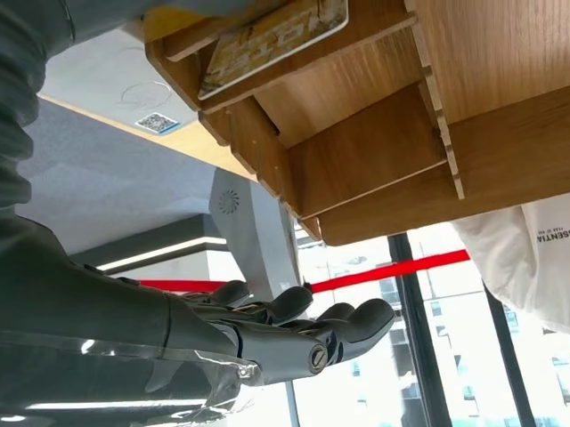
Given the spot at pixel (378, 81) and the spot at pixel (410, 314), return the one farther from the camera. -> the spot at pixel (410, 314)
Find the difference in distance from the camera, the spot at pixel (390, 117) versus the spot at pixel (215, 37). Roughly is fine. -> ~7cm
How far from the camera would you say the spot at pixel (378, 152) is? Roughly is fine. -> ~22cm
More than 60cm between the camera and the spot at pixel (329, 229)? -> no
The spot at pixel (543, 230) to the spot at pixel (378, 152), how far? Roughly is fine. -> ~68cm
Compute the depth of the spot at pixel (543, 230) in camera coordinates. Roughly is fine. -> ~72cm
